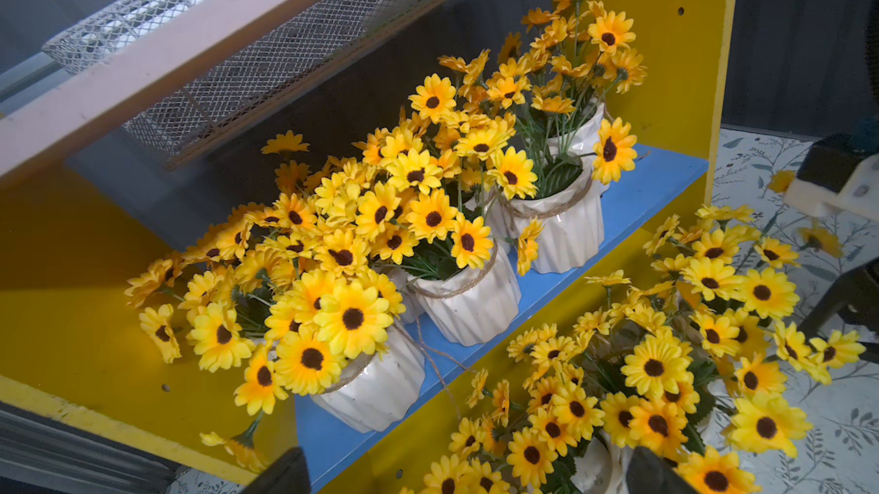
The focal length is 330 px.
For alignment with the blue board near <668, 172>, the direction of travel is right.
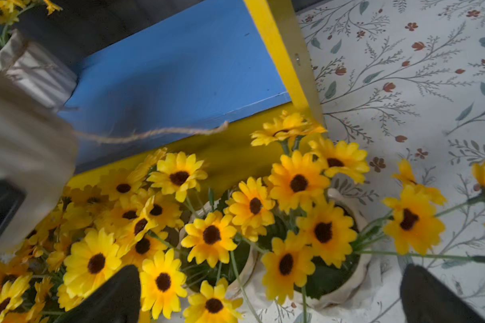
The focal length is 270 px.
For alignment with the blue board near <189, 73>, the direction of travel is left.
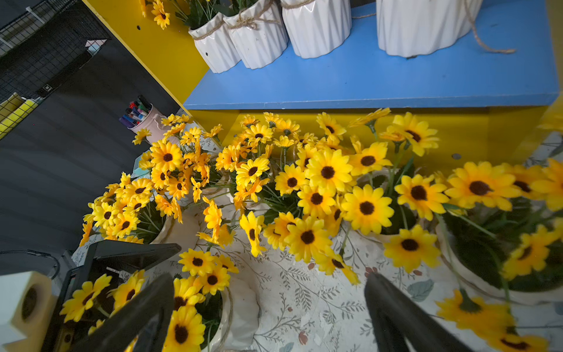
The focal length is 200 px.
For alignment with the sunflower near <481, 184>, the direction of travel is right.
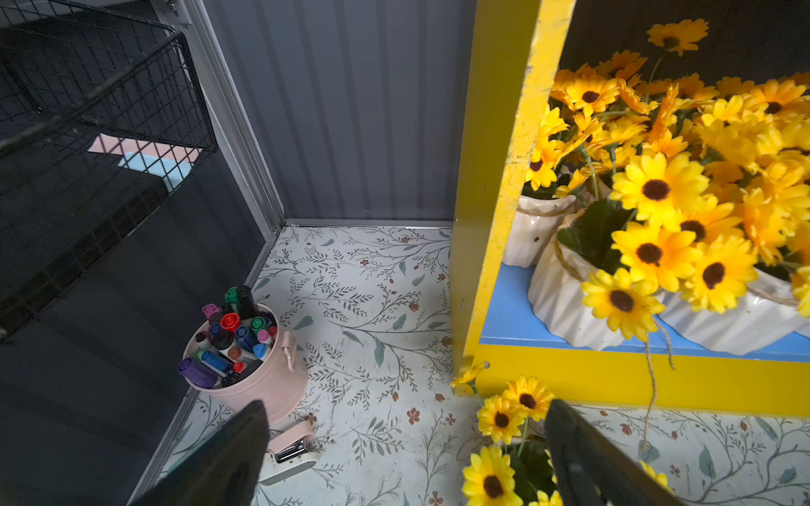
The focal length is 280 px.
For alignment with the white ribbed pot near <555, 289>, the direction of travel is right.
